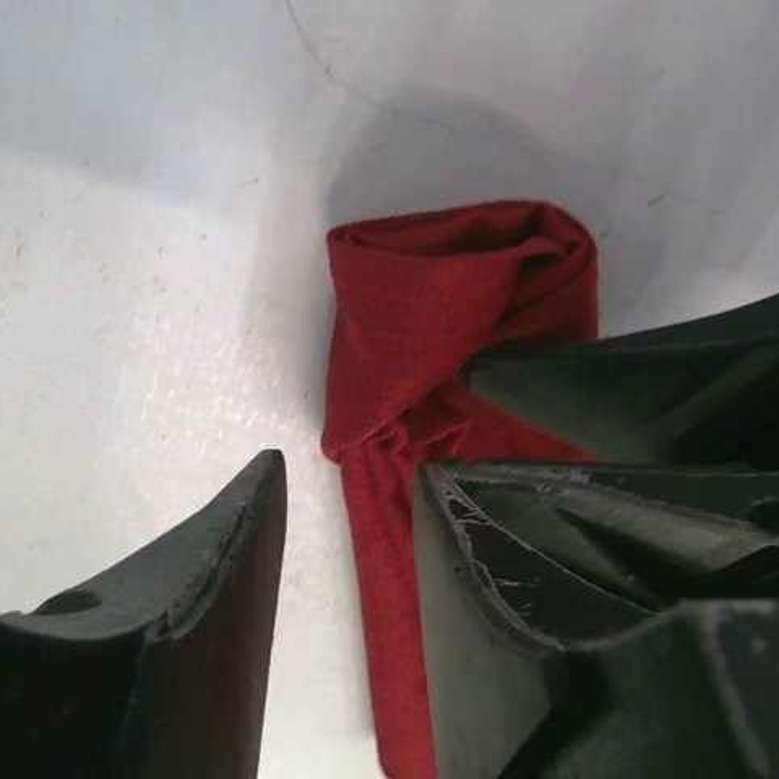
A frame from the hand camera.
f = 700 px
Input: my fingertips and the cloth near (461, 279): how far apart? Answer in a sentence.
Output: It measures 5.9cm.
